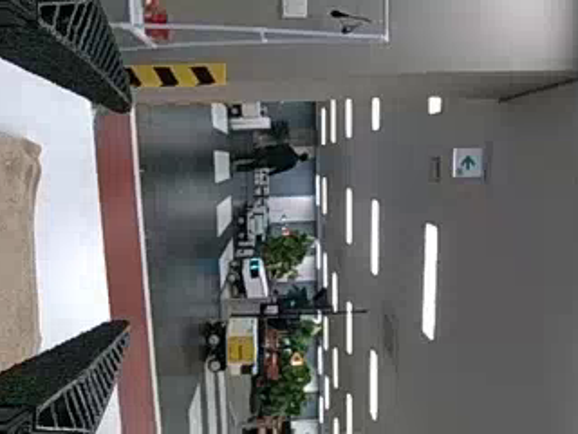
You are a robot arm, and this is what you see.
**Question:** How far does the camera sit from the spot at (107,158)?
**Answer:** It's 248.5 centimetres away.

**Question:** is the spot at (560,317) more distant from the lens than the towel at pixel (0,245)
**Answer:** Yes

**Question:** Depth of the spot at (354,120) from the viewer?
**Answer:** Around 806.3 centimetres.

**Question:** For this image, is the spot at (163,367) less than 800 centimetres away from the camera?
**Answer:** Yes

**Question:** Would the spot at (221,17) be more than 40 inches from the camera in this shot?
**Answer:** Yes

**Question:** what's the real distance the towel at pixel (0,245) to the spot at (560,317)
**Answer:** That's roughly 272.8 centimetres.

